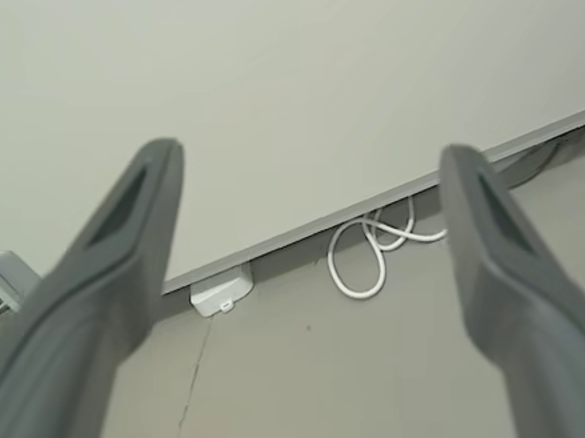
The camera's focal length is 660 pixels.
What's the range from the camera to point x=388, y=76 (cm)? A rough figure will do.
75
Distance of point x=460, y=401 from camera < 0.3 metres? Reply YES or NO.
NO
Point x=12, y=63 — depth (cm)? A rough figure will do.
77
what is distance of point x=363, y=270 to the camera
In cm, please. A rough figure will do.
90
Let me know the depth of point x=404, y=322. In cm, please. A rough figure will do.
79
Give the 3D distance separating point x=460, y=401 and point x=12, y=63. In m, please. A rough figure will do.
0.63
